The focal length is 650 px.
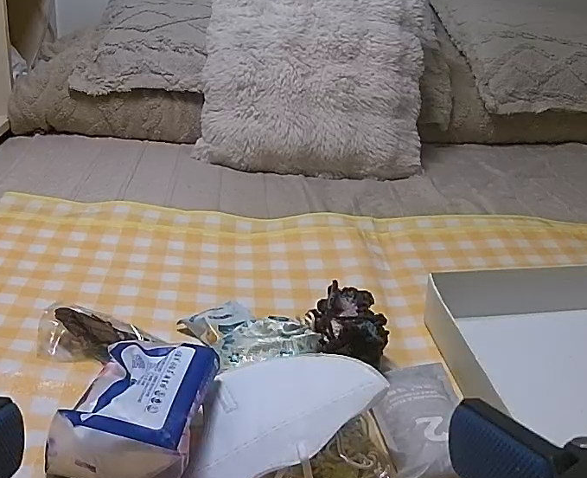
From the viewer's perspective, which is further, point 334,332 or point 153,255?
point 153,255

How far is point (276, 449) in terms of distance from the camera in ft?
1.264

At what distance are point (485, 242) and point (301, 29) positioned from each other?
447 mm

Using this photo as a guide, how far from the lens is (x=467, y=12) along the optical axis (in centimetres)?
130.4

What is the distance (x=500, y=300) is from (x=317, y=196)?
36.1 centimetres

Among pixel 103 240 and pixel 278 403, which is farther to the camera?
pixel 103 240

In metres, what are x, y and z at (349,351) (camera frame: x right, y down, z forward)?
(0.046, 0.090, 0.514)

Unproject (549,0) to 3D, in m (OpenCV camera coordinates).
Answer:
(0.648, -0.592, 1.449)

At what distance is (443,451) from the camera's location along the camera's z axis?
410mm

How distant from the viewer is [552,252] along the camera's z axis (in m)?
0.767

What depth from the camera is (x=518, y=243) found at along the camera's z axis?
0.782 metres

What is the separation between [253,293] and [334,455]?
284 millimetres

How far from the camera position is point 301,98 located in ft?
3.205

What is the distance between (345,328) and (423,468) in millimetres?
148

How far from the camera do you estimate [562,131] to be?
1181mm

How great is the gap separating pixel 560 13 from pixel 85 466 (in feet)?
4.598

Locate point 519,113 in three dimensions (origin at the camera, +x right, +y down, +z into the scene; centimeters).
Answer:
(42.7, -23.6, 115.1)

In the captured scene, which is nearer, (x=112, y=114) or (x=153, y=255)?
(x=153, y=255)

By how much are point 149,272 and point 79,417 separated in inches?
12.81

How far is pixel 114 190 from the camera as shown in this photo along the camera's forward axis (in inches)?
34.84

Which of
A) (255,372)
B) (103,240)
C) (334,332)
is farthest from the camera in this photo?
(103,240)

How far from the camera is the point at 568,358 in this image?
557 millimetres

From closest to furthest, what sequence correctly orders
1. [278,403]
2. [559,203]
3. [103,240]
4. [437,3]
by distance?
[278,403], [103,240], [559,203], [437,3]
